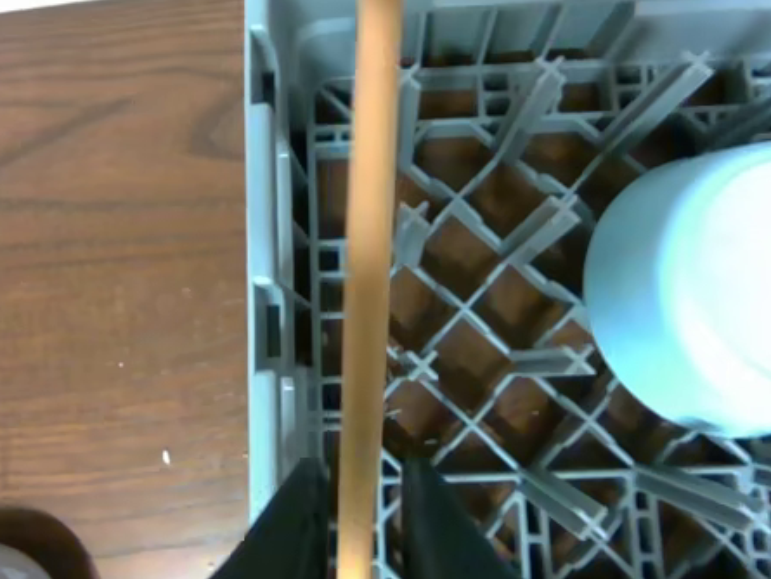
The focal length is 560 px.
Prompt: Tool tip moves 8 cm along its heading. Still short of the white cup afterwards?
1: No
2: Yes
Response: 2

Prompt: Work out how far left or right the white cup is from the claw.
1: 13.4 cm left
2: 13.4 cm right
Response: 2

